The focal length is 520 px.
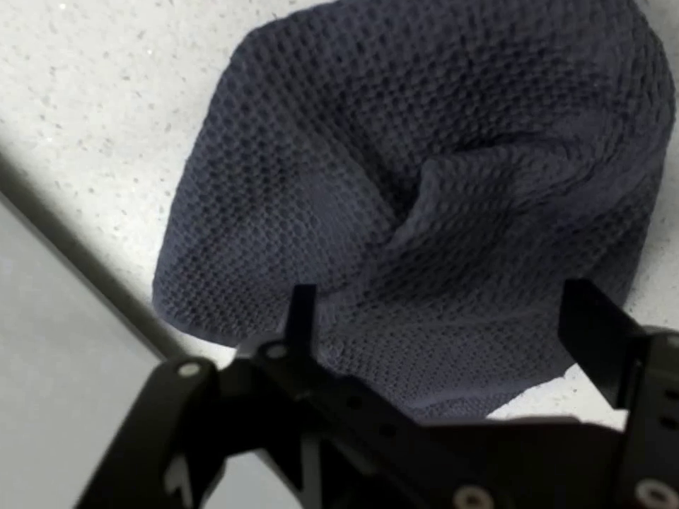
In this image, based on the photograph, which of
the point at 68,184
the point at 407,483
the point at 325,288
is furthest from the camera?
the point at 68,184

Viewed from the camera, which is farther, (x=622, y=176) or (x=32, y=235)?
(x=32, y=235)

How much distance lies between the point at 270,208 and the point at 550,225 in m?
0.10

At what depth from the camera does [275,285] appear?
0.20 meters

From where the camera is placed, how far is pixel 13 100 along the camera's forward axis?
202 millimetres

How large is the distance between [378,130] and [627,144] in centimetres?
7.9

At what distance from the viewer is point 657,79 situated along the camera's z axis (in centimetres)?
15.4

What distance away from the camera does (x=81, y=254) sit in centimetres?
24.2

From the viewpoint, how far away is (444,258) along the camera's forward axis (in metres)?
0.18

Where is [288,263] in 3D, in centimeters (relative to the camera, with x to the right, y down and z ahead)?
(-1.9, 0.3, 19.2)

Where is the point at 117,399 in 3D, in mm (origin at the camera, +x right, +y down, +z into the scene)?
(-127, 83, 297)

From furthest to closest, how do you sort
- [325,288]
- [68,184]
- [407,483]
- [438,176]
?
[68,184] > [325,288] > [438,176] > [407,483]

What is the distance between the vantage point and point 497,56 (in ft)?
0.51

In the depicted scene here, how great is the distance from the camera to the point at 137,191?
0.22m

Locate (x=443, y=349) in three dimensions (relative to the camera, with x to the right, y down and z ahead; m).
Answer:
(0.042, 0.038, 0.209)

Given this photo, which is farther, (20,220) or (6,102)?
(20,220)

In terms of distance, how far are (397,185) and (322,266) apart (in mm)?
41

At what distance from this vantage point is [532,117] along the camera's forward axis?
165mm

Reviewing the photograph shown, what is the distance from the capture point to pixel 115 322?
26.2 cm

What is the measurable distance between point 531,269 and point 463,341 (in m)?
0.04

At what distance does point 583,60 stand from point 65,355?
0.908 feet

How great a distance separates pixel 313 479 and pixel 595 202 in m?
0.13
